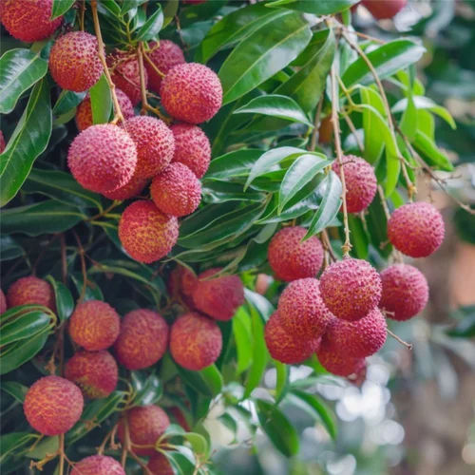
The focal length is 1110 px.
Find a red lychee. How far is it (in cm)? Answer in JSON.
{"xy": [147, 232], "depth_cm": 57.8}
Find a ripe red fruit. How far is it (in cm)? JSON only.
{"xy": [103, 158], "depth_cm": 53.6}
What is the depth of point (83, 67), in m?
0.564
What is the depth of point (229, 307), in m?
0.669
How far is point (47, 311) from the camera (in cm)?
63.0
